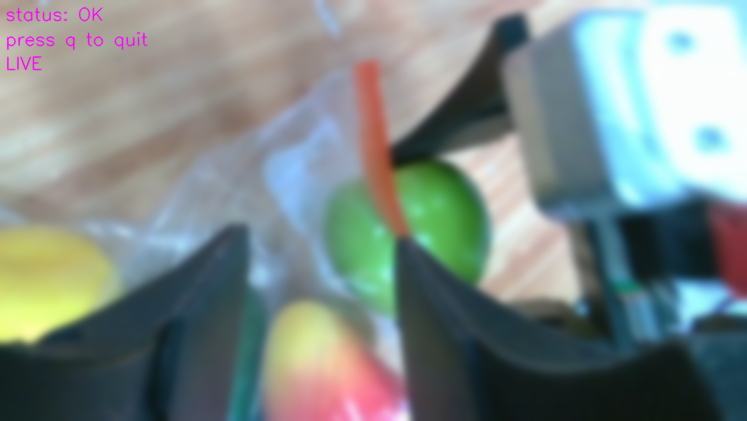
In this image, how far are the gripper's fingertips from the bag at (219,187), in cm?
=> About 15.4 cm.
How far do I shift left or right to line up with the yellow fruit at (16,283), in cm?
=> Left by 10.9 cm.
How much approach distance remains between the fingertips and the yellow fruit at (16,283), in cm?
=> About 0.8 cm.
